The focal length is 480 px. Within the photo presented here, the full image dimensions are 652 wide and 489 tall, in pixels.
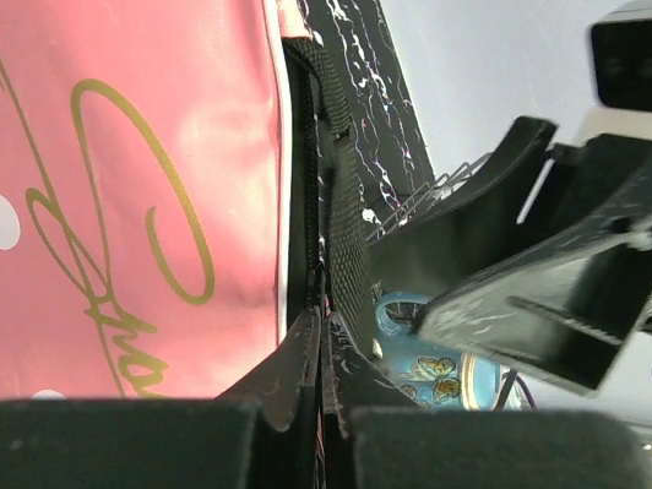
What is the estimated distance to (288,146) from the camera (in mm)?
134

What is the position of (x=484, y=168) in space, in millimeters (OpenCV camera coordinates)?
(79, -38, 239)

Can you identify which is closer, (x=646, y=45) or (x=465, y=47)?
(x=646, y=45)

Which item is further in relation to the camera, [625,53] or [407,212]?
[407,212]

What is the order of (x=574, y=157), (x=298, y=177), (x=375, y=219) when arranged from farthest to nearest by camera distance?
1. (x=375, y=219)
2. (x=574, y=157)
3. (x=298, y=177)

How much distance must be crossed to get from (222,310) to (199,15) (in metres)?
0.08

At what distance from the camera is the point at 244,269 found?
14.2 cm

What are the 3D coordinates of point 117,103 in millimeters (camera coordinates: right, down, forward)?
(-61, -41, 141)

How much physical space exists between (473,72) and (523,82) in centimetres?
6.6

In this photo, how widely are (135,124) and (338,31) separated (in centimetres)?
43.5

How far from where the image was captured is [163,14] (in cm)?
13.4

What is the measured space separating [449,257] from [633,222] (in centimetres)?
7.9

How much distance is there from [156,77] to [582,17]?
0.58m

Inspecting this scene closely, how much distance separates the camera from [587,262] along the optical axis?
0.18 meters

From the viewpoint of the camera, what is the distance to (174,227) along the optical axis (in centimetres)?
14.5

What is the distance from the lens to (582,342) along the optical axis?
184mm

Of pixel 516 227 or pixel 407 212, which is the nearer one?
pixel 516 227

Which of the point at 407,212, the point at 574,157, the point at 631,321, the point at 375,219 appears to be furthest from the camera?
the point at 407,212

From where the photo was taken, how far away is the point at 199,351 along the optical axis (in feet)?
0.50

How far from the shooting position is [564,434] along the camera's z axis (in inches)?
1.26

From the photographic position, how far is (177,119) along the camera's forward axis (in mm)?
138

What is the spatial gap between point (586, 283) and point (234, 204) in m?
0.13

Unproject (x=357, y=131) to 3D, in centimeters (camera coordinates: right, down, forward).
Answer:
(3.5, -12.6, 53.8)
